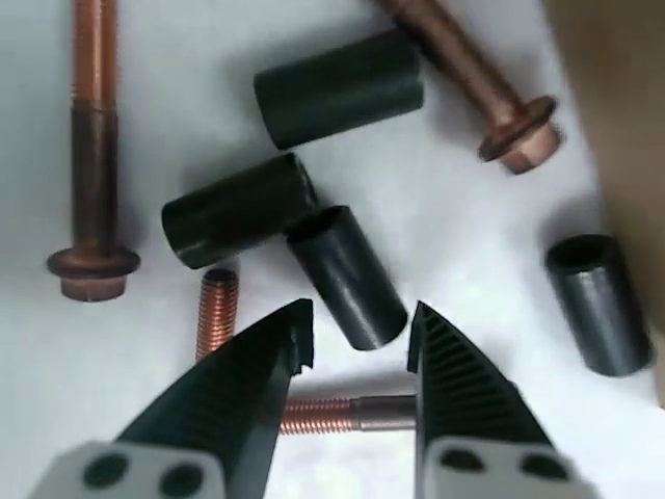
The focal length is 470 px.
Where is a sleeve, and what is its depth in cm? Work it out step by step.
Pixel: (347, 276)
Edge pixels: (320, 297), (379, 262)
Size in the image = sqrt((379 - 320)^2 + (297 - 262)^2) = 69 px
Physical size ≈ 1.7 cm
Depth = focal length * physical size / size in the image = 470 * 1.7 / 69 = 11.6 cm
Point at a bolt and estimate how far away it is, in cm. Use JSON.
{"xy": [343, 414], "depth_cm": 13.6}
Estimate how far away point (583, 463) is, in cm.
15.6
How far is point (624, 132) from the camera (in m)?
0.099
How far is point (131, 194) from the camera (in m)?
0.120
